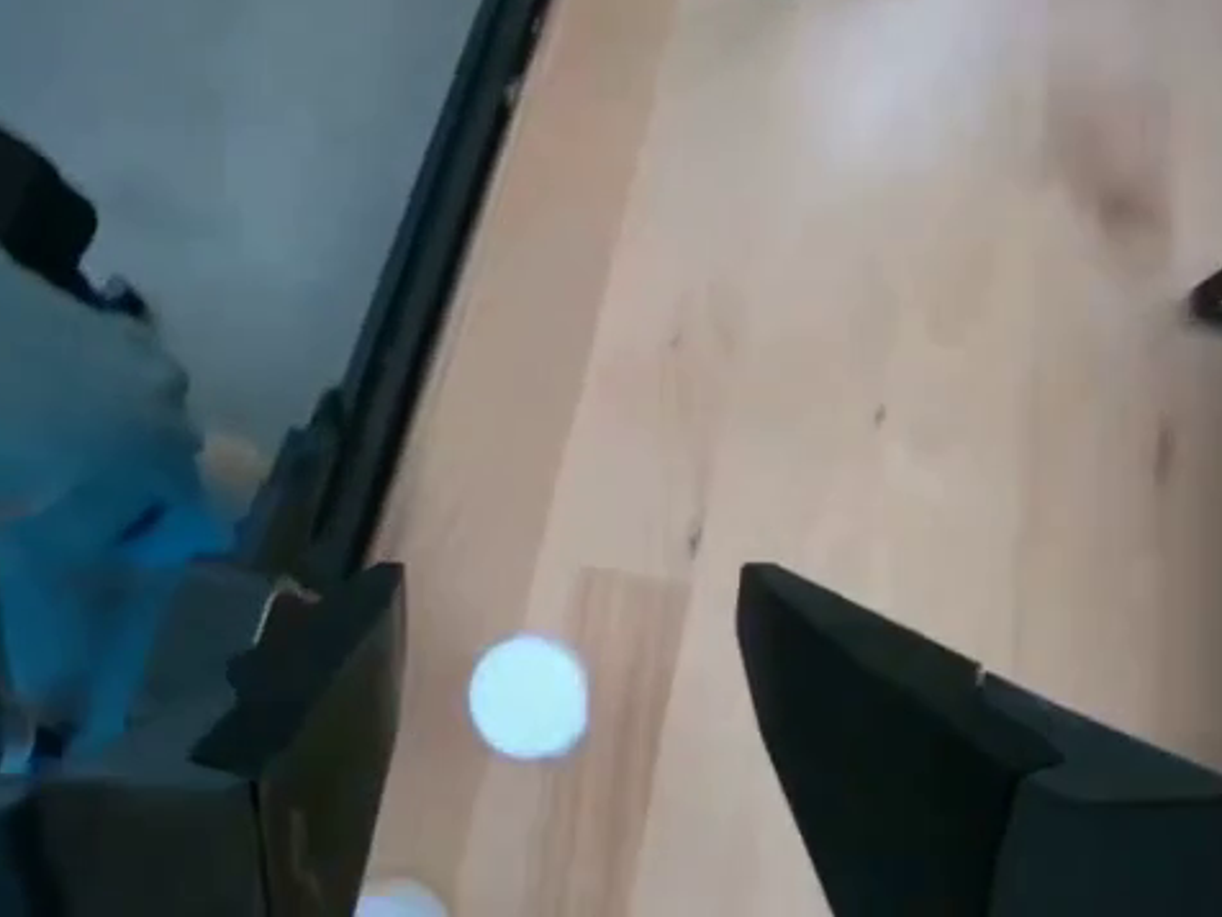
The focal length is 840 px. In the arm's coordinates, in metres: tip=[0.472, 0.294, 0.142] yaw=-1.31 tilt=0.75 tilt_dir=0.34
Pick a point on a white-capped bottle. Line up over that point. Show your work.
White-capped bottle: at (527, 697)
Where the gripper would land: (584, 678)
Gap right in the picture ~ -0.013 m
Gap up in the picture ~ -0.004 m
Picture right, in the arm's axes = (cos(yaw), sin(yaw)) = (cos(-1.31), sin(-1.31)) = (0.258, -0.966)
Picture up, in the arm's axes = (-sin(yaw), cos(yaw)) = (0.966, 0.258)
Move = gap right * picture right + gap up * picture up = -0.013 * (0.258, -0.966) + (-0.004) * (0.966, 0.258) = (-0.007, 0.012) m
New position = tip + move = (0.472, 0.294) + (-0.007, 0.012) = (0.465, 0.306) m
Distance to move = sqrt((-0.007)**2 + 0.012**2) = 0.014 m
Lined up to begin with (within 0.02 m)? 0.014 < 0.02, so yes
